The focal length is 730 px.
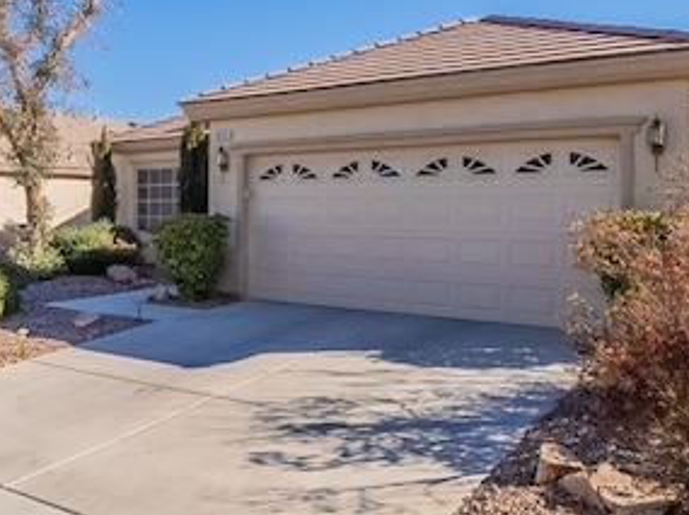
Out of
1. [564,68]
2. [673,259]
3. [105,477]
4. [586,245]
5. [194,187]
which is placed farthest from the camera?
[194,187]

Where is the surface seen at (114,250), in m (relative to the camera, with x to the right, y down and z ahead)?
(-5.34, -0.18, 16.27)

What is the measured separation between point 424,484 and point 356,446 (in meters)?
0.80

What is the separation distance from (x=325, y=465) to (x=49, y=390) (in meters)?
3.24

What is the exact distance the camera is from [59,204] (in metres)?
23.1

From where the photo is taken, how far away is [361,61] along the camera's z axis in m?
12.3

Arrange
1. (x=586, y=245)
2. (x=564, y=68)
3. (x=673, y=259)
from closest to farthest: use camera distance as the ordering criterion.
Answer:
(x=673, y=259) < (x=586, y=245) < (x=564, y=68)

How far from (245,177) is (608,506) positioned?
876 cm

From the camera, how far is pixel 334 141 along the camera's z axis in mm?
11378

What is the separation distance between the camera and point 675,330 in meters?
3.90

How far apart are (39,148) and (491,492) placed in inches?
541

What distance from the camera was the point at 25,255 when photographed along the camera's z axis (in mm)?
14947

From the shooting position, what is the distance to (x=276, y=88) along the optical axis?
11816 mm

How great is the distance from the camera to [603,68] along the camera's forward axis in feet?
31.9

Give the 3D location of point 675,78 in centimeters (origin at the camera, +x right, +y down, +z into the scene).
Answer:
(382, -219, 963)

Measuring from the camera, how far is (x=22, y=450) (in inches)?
215

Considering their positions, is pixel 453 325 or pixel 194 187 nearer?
pixel 453 325

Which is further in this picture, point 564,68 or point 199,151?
point 199,151

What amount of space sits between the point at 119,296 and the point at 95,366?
4984 millimetres

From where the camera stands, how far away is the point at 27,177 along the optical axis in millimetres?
15586

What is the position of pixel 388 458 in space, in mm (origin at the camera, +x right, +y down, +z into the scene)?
(256, 1419, 5540)

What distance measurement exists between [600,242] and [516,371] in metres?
1.51

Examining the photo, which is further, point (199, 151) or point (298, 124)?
point (199, 151)
